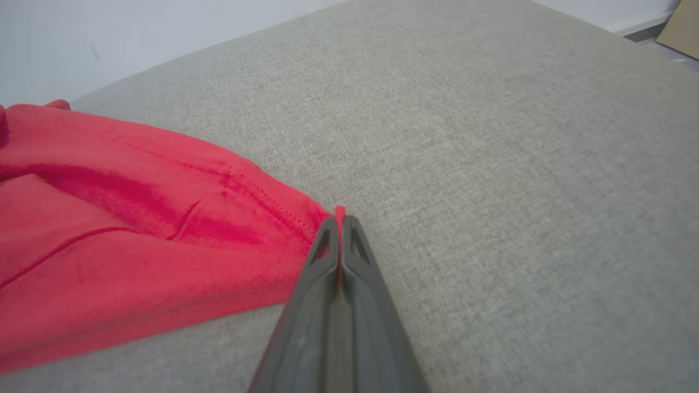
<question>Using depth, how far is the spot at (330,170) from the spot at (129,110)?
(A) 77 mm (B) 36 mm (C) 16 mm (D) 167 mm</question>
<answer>D</answer>
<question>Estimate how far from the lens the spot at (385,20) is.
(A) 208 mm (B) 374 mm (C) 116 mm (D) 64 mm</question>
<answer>A</answer>
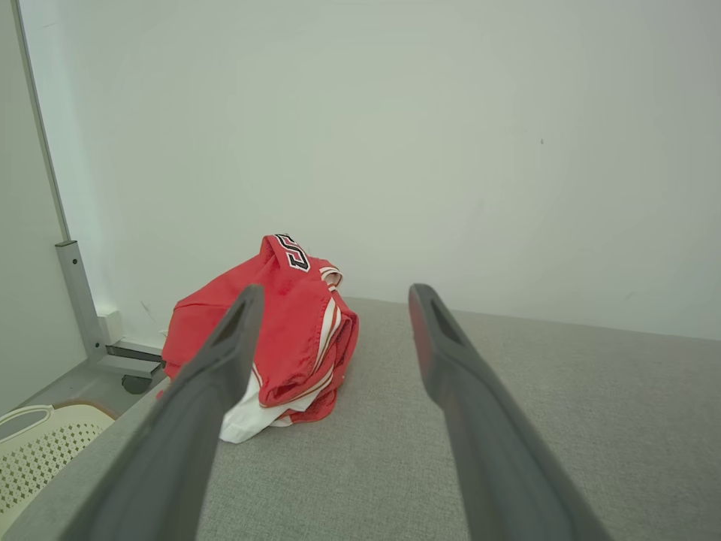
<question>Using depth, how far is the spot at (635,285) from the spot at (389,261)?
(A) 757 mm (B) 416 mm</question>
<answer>B</answer>
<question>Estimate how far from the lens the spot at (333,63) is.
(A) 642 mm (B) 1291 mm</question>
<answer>A</answer>
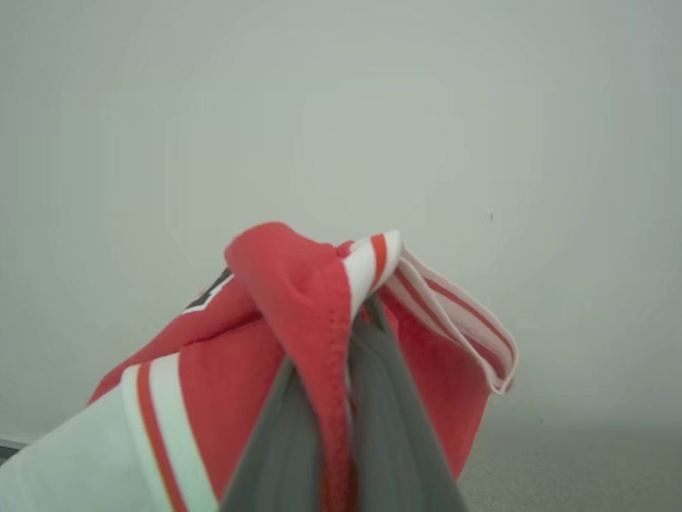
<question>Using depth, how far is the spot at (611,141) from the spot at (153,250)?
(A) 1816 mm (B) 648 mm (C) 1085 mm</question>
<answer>B</answer>
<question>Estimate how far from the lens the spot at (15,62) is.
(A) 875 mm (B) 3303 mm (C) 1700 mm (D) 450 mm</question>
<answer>D</answer>
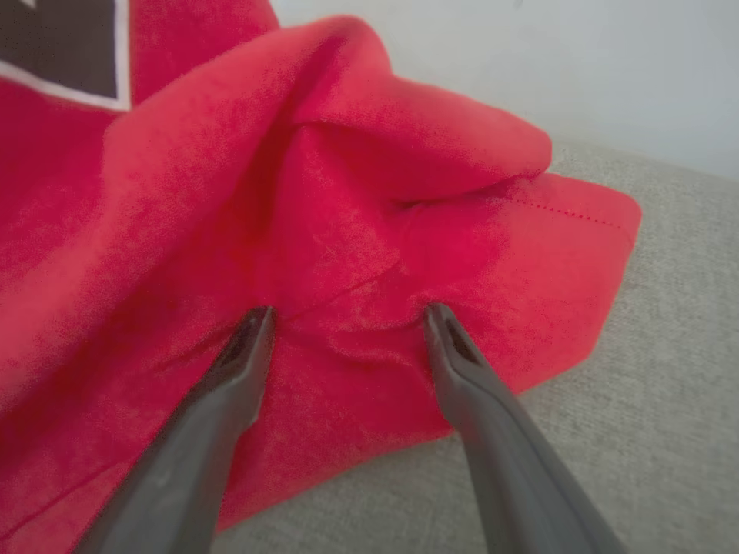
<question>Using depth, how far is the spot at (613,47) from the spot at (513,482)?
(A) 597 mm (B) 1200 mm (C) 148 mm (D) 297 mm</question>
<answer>D</answer>
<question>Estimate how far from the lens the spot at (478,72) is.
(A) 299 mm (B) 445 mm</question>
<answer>A</answer>
